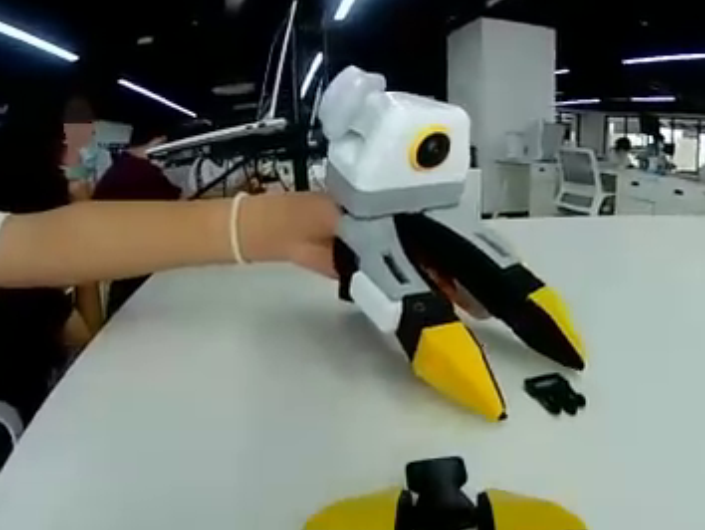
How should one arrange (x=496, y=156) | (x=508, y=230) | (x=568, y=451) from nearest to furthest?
(x=568, y=451) < (x=508, y=230) < (x=496, y=156)

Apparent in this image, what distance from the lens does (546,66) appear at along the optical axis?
429.9cm

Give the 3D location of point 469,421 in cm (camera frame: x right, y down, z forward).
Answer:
(5.1, 7.0, 17.3)

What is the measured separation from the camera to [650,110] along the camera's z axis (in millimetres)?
4366

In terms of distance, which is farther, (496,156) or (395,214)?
(496,156)

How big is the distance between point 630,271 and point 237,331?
1.215ft

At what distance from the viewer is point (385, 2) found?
431.7cm

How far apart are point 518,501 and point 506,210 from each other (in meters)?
4.58

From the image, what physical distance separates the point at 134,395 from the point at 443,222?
0.707 feet

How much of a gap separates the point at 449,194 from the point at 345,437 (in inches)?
6.11

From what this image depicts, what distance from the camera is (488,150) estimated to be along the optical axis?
441.1cm

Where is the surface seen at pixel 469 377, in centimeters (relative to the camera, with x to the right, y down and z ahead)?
(4.9, 4.8, 17.1)

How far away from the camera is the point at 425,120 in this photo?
0.21 m

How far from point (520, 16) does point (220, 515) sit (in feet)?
18.39

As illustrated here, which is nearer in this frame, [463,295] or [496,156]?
[463,295]

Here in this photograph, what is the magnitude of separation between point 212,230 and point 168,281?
0.19 m

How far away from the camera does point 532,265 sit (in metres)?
0.39

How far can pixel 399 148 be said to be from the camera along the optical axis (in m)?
0.21

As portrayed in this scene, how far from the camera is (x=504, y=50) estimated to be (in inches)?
167.23

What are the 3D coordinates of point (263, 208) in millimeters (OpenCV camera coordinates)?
(-64, -41, 295)

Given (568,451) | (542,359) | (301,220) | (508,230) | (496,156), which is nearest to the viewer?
(568,451)

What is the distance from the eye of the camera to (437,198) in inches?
9.86

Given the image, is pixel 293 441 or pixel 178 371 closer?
pixel 293 441
